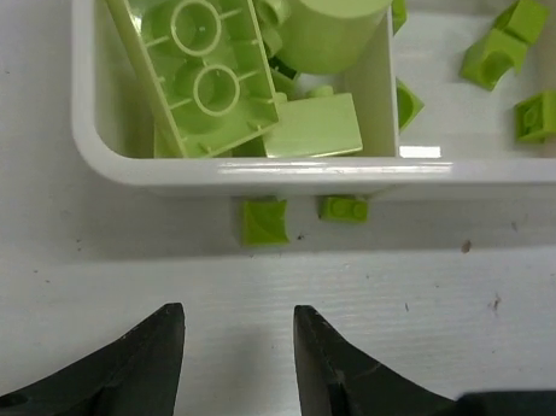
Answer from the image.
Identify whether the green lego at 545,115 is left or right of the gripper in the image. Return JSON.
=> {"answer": "right"}
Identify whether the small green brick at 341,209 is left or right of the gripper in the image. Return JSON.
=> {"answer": "right"}
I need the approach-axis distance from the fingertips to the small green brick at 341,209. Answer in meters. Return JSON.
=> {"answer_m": 0.044}
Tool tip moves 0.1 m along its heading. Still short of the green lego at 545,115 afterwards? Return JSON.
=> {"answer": false}
